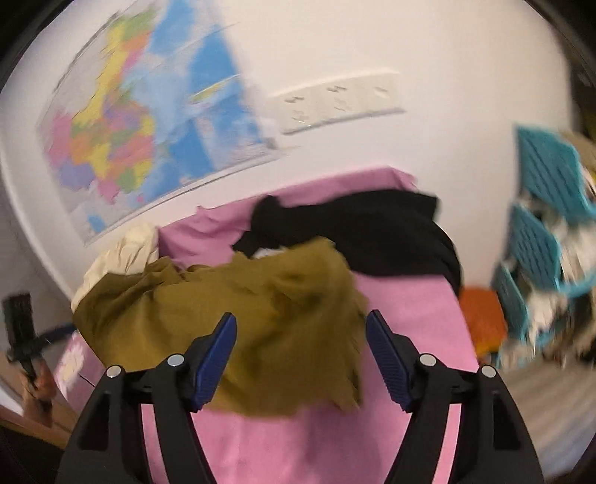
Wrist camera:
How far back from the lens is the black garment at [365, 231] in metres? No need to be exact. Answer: 0.34 meters.
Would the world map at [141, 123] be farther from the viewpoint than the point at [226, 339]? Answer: Yes.
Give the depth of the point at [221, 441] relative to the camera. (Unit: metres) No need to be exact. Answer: 0.19 meters.
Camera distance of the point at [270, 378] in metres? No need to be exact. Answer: 0.23 meters.
